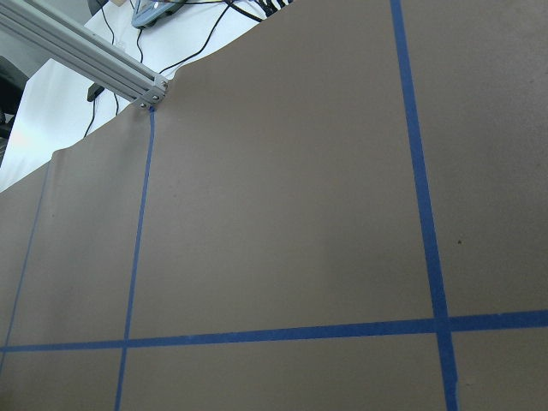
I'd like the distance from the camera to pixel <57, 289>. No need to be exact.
67cm.
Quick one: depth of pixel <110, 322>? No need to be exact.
54cm.
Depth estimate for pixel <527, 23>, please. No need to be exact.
30cm.
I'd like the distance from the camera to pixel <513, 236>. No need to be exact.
27cm.
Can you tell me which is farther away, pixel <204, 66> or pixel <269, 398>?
Pixel <204, 66>.
